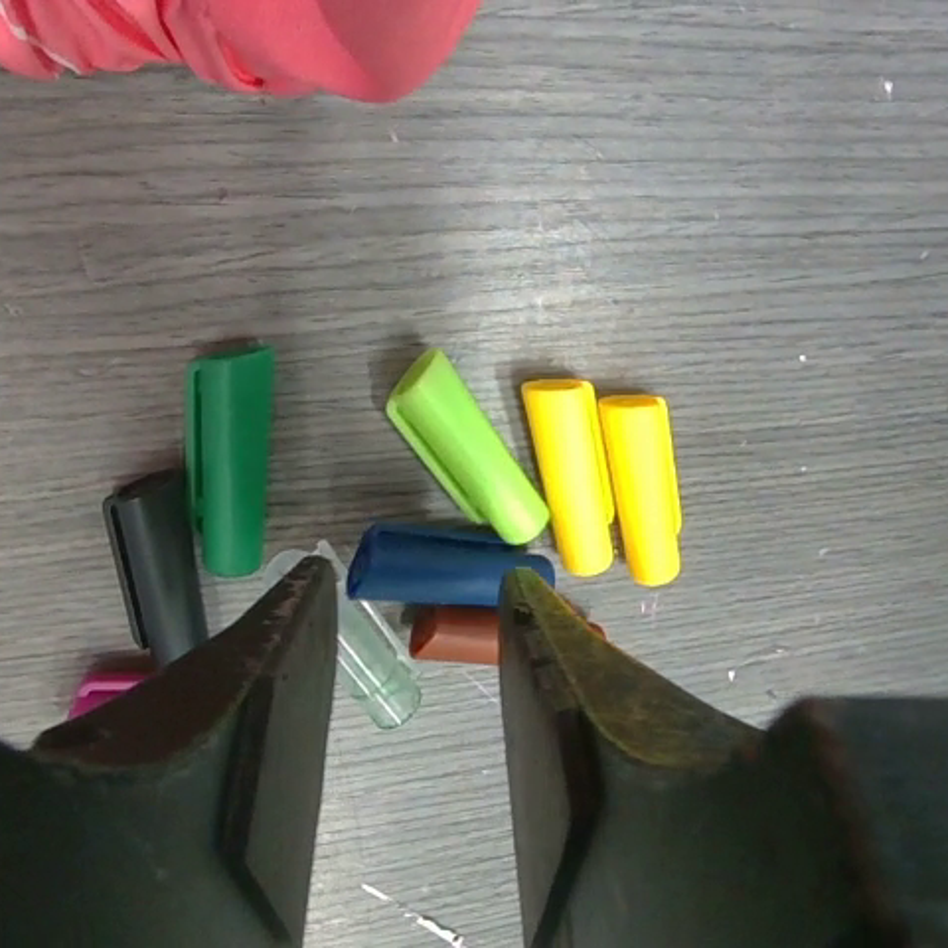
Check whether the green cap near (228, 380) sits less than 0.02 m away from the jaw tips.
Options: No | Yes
No

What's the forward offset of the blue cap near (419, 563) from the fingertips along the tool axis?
9 mm

